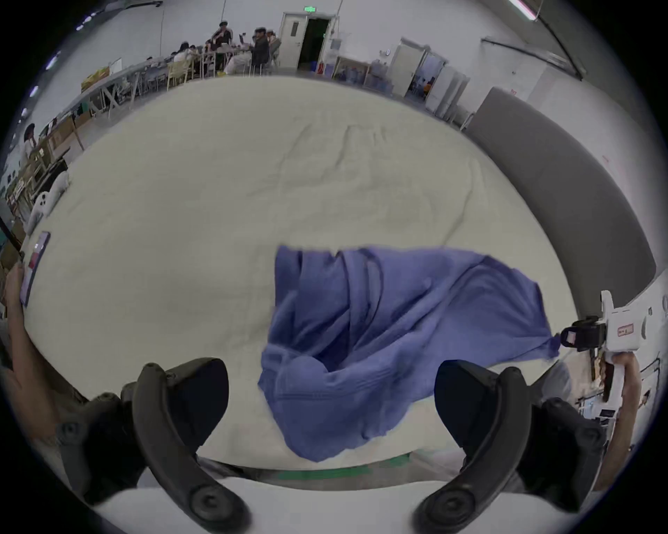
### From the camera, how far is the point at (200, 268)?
0.172 m

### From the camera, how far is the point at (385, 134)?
0.468 m

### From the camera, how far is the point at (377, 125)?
0.496 m

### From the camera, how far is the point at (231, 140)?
0.297 m

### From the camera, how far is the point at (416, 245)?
0.257 m

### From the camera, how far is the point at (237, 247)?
0.195 m

